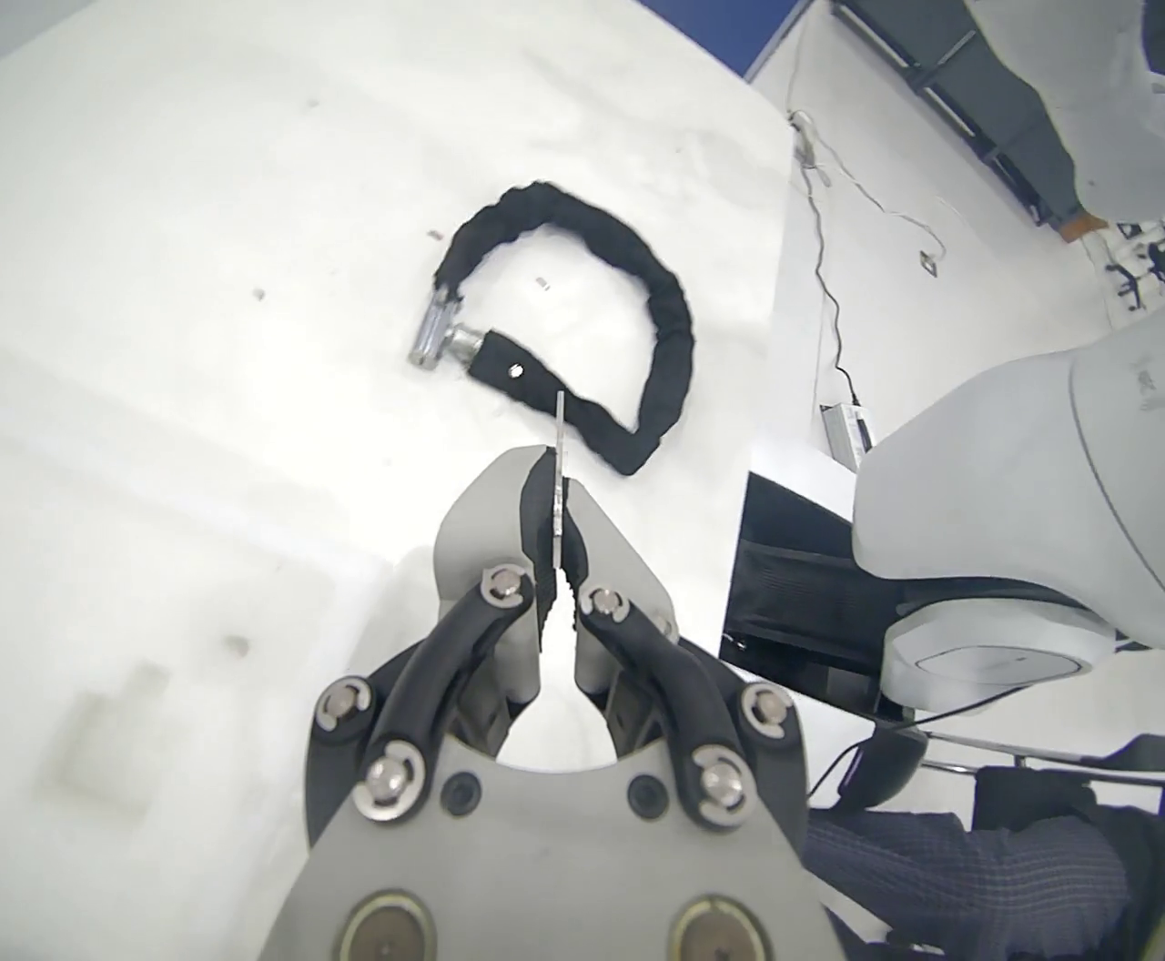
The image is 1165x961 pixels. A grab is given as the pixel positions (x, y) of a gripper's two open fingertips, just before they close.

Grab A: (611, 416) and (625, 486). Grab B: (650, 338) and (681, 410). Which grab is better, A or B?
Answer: A

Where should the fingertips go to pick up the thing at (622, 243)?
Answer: [[633, 349], [697, 396]]

